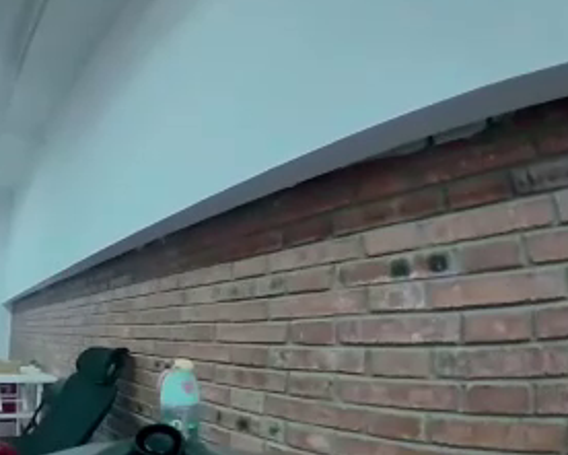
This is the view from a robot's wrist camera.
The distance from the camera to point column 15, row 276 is 243.6 cm.
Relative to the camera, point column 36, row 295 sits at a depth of 221.4 cm.
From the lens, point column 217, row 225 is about 98.1 cm away.
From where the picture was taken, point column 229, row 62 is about 90.7 cm away.
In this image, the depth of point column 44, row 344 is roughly 182.5 cm.
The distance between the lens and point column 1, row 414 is 110.3 cm.
